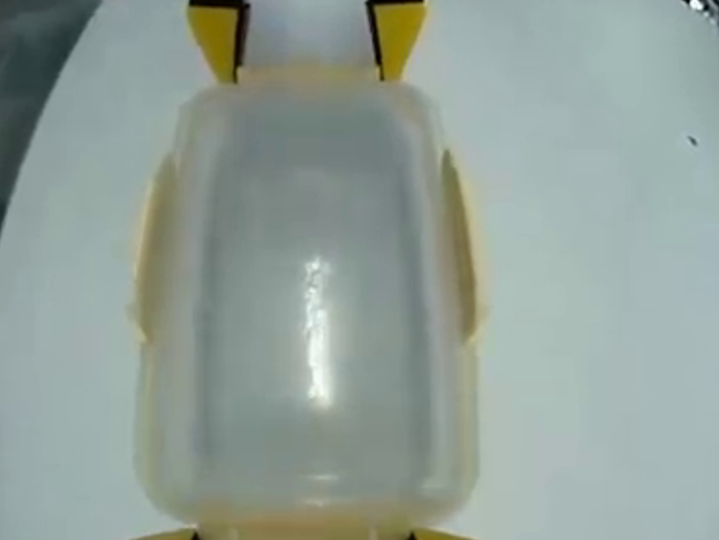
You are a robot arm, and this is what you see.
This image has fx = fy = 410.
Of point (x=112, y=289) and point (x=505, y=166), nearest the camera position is point (x=112, y=289).
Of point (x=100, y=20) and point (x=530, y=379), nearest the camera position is point (x=530, y=379).
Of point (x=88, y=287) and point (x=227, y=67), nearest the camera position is point (x=227, y=67).
